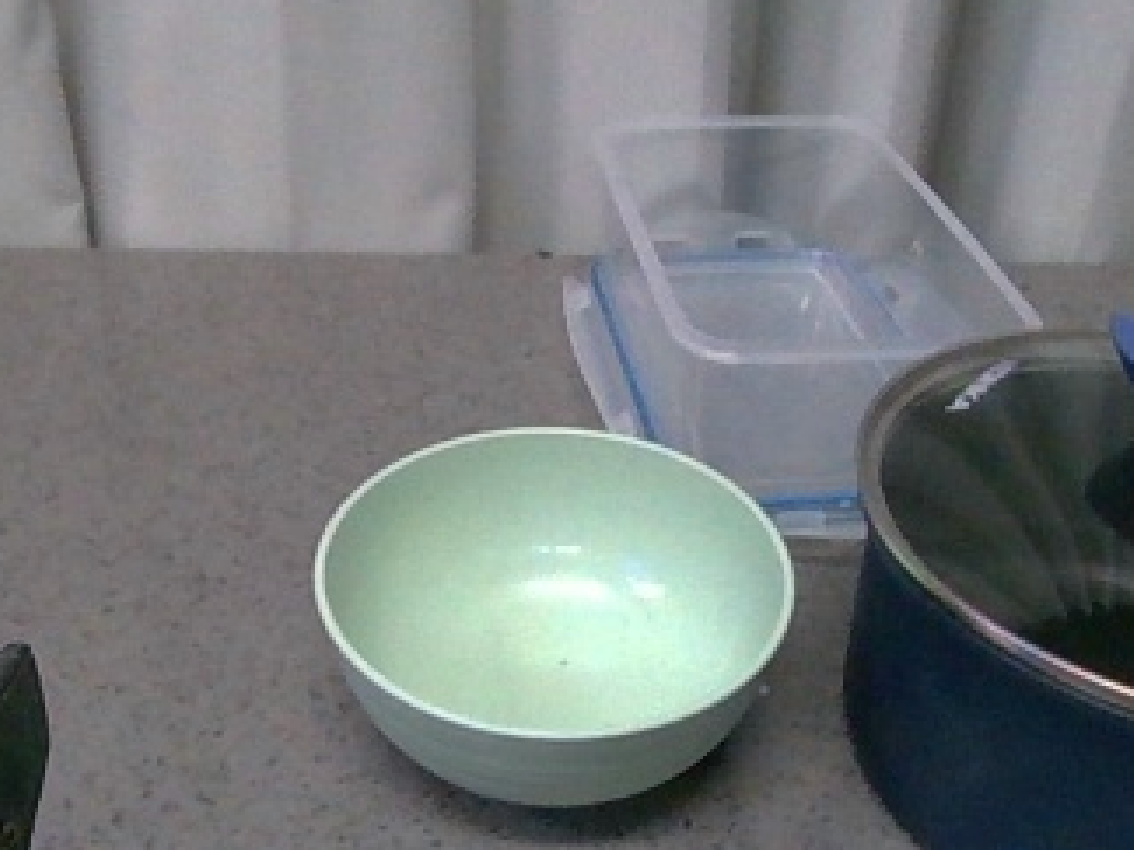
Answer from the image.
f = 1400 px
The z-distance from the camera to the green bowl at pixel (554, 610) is 46 centimetres.
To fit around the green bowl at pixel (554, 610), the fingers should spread 13 centimetres.
